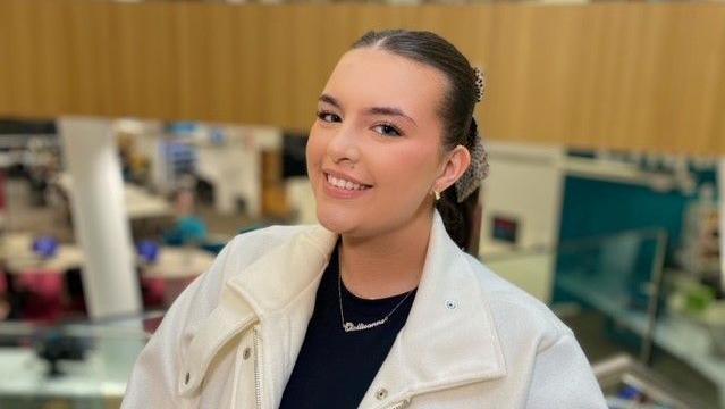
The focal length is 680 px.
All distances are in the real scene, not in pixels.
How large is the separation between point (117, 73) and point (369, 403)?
4046 mm

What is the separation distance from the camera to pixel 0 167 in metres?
12.4

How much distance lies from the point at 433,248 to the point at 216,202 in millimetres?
12538

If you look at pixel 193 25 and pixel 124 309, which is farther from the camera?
pixel 124 309

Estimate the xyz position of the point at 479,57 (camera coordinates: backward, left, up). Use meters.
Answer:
(-4.00, -0.69, 0.87)

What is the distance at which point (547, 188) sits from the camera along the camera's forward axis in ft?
26.0

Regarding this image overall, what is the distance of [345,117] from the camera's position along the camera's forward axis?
1198 millimetres

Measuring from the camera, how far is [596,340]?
5.75 metres

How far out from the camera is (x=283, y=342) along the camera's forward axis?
131 centimetres

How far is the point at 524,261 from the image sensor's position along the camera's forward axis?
18.4 feet

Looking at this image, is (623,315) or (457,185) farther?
(623,315)

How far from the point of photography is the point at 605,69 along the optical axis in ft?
12.3

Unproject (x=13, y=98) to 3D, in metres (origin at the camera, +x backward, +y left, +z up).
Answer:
(-4.66, 2.40, 0.73)

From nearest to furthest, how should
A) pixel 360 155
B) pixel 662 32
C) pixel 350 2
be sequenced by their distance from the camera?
pixel 360 155 < pixel 662 32 < pixel 350 2

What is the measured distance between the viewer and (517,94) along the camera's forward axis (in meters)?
3.95

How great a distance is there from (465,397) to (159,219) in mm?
10843

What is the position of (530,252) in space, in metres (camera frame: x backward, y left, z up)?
(-5.46, -1.35, -0.39)

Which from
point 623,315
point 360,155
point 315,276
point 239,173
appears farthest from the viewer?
point 239,173

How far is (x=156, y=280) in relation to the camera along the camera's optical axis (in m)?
8.47

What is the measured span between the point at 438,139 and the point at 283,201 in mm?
11495

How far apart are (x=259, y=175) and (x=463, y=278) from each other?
11689 mm

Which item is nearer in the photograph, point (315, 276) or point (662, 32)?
point (315, 276)

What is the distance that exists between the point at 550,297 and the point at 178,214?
24.5ft
